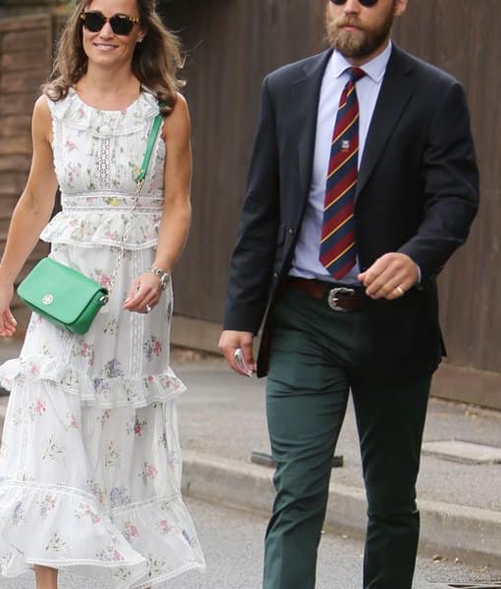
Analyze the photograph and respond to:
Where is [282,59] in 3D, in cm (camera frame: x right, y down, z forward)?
(21, -150, 2087)

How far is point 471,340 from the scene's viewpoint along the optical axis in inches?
727

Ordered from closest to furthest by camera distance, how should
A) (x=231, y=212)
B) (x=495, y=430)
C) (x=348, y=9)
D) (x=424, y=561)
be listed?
(x=348, y=9) < (x=424, y=561) < (x=495, y=430) < (x=231, y=212)

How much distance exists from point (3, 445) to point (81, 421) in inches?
10.0

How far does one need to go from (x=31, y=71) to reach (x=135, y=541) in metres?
14.9

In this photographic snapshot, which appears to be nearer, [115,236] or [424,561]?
[115,236]

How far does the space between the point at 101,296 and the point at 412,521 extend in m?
1.15

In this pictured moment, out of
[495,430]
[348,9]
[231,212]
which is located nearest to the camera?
[348,9]

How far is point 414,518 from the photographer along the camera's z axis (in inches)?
366

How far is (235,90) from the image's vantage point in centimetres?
2154

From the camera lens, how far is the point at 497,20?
17.9m

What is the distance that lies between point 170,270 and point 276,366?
107 cm

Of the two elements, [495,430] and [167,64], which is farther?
[495,430]

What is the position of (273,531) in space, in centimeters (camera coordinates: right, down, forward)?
(6, 63, 868)

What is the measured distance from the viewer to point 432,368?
909 cm

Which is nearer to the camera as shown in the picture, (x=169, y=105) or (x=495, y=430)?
(x=169, y=105)

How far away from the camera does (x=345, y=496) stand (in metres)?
13.7

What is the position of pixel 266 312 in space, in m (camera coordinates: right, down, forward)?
(0.04, 0.05, 9.10)

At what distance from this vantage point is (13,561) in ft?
31.3

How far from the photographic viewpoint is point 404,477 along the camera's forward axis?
9.11 m

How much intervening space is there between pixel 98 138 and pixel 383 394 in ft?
4.63

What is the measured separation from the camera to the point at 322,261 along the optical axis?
342 inches

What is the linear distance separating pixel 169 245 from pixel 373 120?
4.45 feet
